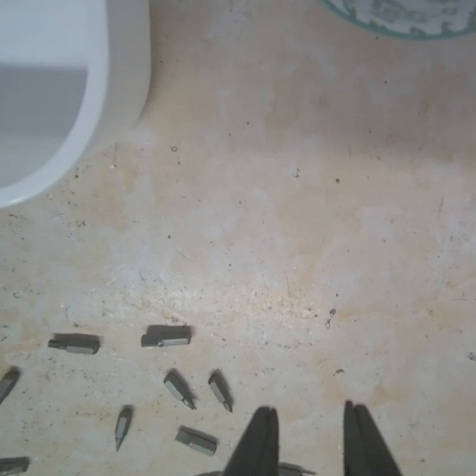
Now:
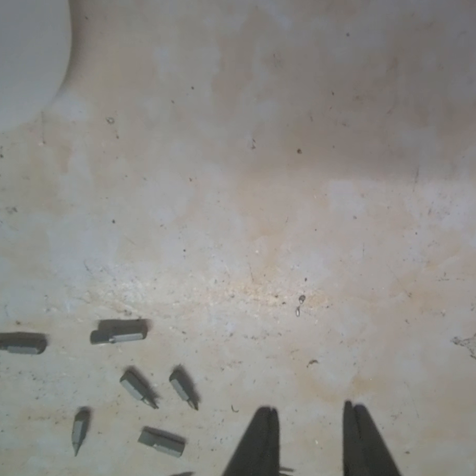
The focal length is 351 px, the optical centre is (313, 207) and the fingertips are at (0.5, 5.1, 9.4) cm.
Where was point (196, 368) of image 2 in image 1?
[232, 373]
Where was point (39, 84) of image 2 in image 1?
[123, 117]
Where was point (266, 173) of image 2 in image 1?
[307, 199]
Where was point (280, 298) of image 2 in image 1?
[313, 311]
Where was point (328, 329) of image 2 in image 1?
[355, 341]
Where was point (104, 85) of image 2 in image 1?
[171, 118]
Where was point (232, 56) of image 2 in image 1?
[284, 97]
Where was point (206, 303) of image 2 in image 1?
[245, 313]
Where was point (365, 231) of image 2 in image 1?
[393, 253]
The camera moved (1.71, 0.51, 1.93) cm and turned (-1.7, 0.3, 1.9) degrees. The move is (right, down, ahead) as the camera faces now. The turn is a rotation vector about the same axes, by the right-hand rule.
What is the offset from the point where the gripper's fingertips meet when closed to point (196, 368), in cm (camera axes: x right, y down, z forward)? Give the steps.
Same point in image 1: (232, 373)
Lens distortion: small
With the camera's turn undone = (232, 373) rotated by (1.7, -0.3, -1.9) degrees = (236, 363)
Disparity in x = 236 - 196 = 40 px
Pixels from centre = 236 - 313 = -77 px
Depth = (focal length · move right - pixels from centre · move ahead) / disparity = (351 · 1.71 - (-77) · 1.93) / 40 = (600.21 - (-148.61)) / 40 = 748.82 / 40 = 18.7 cm
Right of the camera ≈ -6.2 cm
Down from the camera ≈ 8.0 cm
Offset = (right, down, depth) - fingertips = (-6.2, 8.0, 18.7) - (0.5, 5.1, 9.4) = (-6.7, 2.9, 9.3) cm
Would closing now pinch that exact spot? no
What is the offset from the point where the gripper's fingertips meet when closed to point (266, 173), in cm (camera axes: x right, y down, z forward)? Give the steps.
Same point in image 1: (307, 199)
Lens distortion: small
With the camera's turn undone = (307, 199) rotated by (1.7, -0.3, -1.9) degrees = (305, 189)
Disparity in x = 305 - 266 = 39 px
Pixels from centre = 305 - 313 = -8 px
Depth = (focal length · move right - pixels from centre · move ahead) / disparity = (351 · 1.71 - (-8) · 1.93) / 39 = (600.21 - (-15.44)) / 39 = 615.65 / 39 = 15.8 cm
Right of the camera = (x - centre x) · depth / focal length = (266 - 313) · 15.8 / 351 = -2.1 cm
Down from the camera = (y - centre y) · depth / focal length = (173 - 207) · 15.8 / 351 = -1.5 cm
Offset = (right, down, depth) - fingertips = (-2.1, -1.5, 15.8) - (0.5, 5.1, 9.4) = (-2.6, -6.6, 6.4) cm
Would closing now pinch that exact spot? no
